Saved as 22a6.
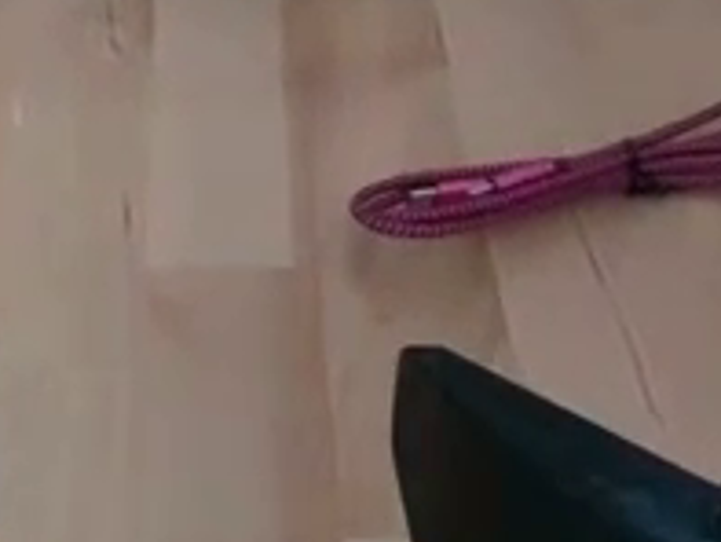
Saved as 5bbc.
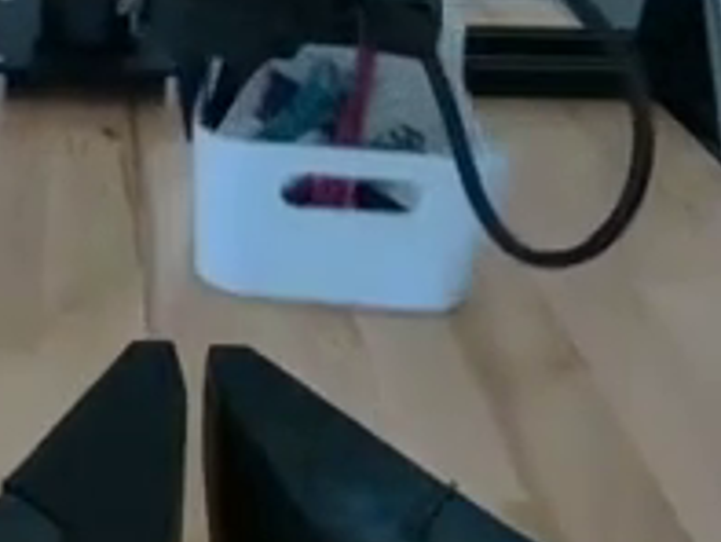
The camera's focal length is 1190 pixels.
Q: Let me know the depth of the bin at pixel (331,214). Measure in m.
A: 0.532 metres
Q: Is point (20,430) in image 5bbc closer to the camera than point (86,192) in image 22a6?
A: nope
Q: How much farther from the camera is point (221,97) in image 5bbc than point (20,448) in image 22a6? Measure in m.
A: 0.256 metres
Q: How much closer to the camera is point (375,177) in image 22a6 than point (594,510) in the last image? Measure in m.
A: 0.112 metres
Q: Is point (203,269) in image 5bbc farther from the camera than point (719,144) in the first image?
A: yep
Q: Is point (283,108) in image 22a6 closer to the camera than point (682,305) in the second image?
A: yep
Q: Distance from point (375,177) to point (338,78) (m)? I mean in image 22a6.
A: 0.044 metres
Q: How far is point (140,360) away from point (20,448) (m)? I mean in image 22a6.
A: 0.038 metres
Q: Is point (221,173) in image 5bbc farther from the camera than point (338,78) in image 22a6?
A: yep
